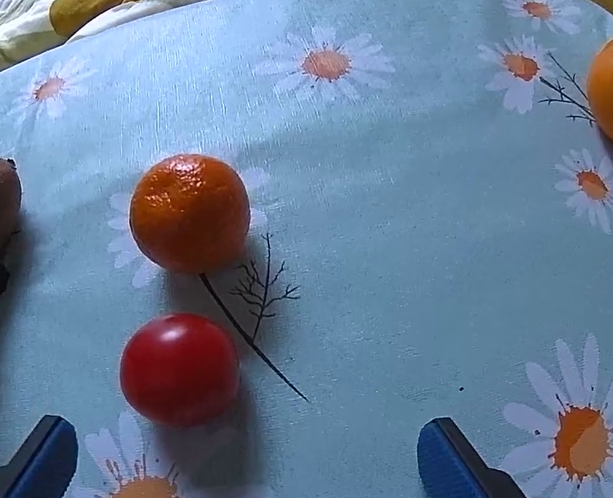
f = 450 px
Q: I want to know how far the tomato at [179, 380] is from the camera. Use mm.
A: 105 mm
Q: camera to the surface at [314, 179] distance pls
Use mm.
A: 162 mm
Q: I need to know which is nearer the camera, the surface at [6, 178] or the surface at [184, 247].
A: The surface at [184, 247]
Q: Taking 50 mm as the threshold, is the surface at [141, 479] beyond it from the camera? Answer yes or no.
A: Yes
